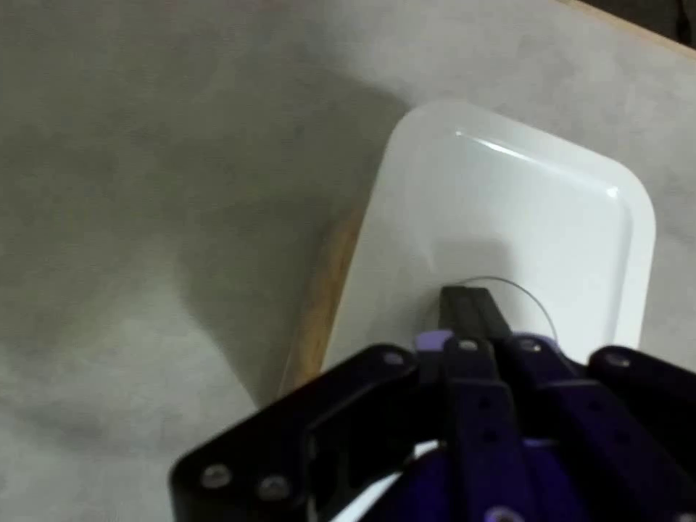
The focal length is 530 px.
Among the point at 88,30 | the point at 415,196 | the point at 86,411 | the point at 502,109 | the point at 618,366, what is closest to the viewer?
the point at 618,366

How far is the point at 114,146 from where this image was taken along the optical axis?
1.023 ft

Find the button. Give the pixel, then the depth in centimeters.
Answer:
(520,308), 17.8 centimeters

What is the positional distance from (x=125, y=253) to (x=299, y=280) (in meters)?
0.098

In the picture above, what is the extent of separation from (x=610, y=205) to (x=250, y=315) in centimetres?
20.5

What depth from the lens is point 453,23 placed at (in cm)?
36.6

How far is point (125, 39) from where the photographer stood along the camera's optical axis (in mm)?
320

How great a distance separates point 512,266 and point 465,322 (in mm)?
47

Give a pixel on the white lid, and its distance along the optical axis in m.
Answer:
(526, 196), 0.180 m

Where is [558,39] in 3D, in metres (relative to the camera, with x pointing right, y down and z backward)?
(0.154, -0.162, -0.382)

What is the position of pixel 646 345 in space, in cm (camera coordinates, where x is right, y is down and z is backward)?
(21.3, 6.0, -36.9)

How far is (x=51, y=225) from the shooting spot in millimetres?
300

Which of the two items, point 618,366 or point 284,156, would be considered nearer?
point 618,366

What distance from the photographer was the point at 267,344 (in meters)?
0.315

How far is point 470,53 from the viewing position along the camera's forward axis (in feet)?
1.198

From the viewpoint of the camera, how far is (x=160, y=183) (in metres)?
0.314

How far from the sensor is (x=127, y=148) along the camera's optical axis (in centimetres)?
31.3

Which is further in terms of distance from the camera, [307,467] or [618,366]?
[618,366]

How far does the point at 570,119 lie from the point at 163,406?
328 mm
